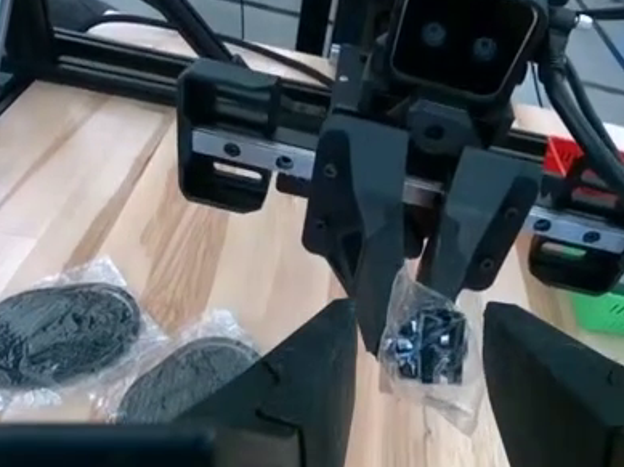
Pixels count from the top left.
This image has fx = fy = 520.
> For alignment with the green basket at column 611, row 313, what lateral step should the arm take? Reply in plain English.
Taken left-right from the claw, the green basket at column 611, row 313 is located 187 millimeters right.
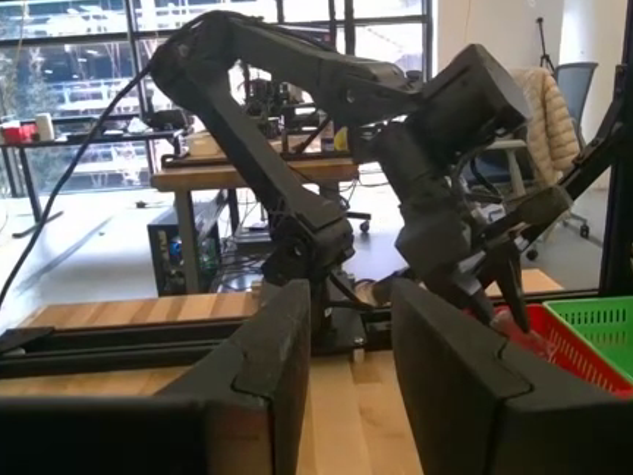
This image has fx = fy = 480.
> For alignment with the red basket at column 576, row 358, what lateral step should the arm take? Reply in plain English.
Taken left-right from the claw, the red basket at column 576, row 358 is located 232 millimeters right.
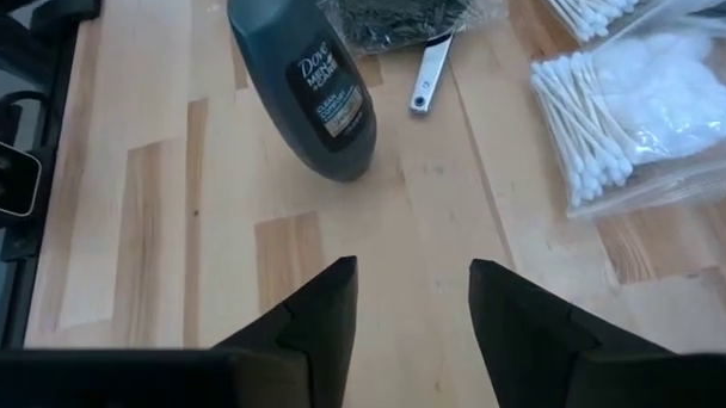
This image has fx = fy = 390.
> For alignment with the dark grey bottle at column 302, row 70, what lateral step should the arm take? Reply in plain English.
Taken left-right from the claw, the dark grey bottle at column 302, row 70 is located 39 millimeters left.
